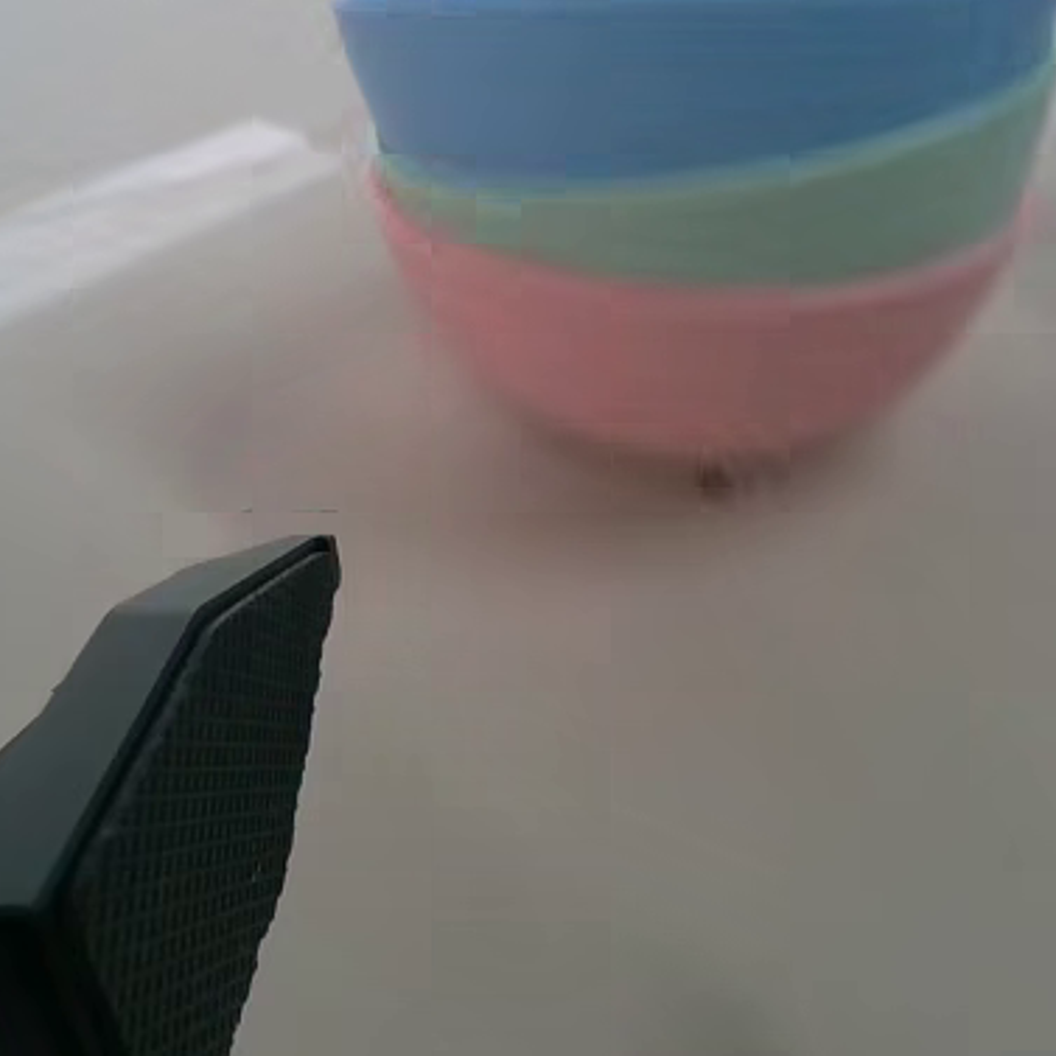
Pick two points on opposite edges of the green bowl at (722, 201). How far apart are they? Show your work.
Actual size ≈ 10.8 cm
Edge pixels: (465, 240), (1033, 155)
Size in the image = √((1033 - 465)² + (240 - 155)²) = 574 px
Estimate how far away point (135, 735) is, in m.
0.065
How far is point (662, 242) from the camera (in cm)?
18.5
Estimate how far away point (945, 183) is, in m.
0.190
